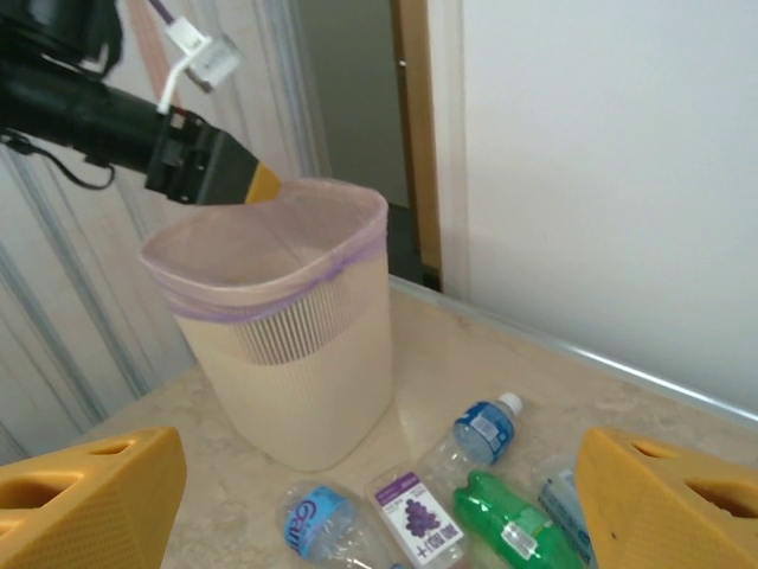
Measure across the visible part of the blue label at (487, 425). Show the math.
True span ≈ 6.0 cm
Edge pixels: (471, 407), (506, 447)
Span in pixels = √((506 − 471)² + (447 − 407)²) = 53 px
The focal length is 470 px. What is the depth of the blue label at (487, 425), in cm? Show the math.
Depth = focal length × true span / span in pixels = 470 × 6.0 / 53 = 53.2 cm
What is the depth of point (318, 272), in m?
0.450
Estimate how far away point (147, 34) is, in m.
0.678
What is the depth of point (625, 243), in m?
0.672
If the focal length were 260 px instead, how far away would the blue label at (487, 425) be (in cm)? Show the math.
Depth = focal length × true span / span in pixels = 260 × 6.0 / 53 = 29.4 cm
